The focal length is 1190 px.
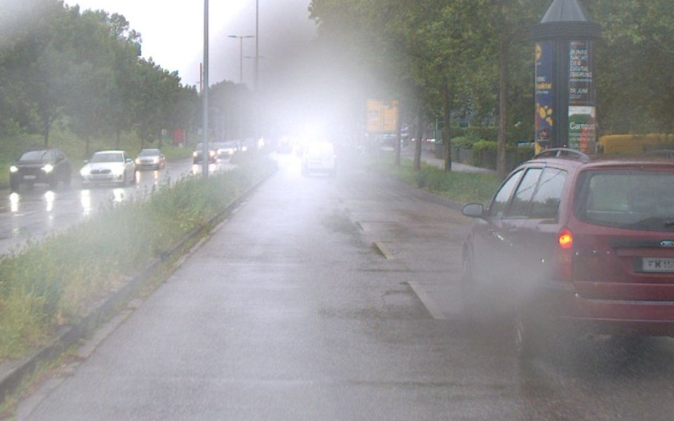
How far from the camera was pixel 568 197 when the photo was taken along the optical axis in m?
7.95

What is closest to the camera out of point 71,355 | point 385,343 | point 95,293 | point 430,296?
point 71,355

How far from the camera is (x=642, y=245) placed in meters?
7.79

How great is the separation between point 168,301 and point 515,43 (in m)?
25.6

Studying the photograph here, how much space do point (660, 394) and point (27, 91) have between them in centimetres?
5734

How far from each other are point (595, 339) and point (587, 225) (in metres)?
0.70

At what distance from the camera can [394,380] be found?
8070 millimetres

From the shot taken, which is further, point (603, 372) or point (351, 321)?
point (351, 321)

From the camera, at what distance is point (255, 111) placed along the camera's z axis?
2638 inches

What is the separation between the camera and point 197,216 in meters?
20.6

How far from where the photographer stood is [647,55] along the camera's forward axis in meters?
41.6

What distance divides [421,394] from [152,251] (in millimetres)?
7099

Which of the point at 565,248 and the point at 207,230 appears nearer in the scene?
the point at 565,248

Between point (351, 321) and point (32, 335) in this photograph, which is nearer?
point (32, 335)

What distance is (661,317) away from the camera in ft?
25.4

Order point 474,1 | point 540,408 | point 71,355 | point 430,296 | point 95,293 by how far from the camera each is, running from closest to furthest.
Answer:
point 540,408
point 71,355
point 95,293
point 430,296
point 474,1

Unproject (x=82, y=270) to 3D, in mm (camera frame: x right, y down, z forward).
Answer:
(-2249, 505, 10465)

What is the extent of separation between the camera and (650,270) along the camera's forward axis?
7784 mm

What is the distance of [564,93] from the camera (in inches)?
1146

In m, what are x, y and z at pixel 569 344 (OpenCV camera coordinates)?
(1.53, 0.84, 7.97)

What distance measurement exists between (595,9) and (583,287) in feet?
93.1

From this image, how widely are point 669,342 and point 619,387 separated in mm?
477

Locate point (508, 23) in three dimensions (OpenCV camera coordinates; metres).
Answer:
(5.24, -5.44, 36.45)
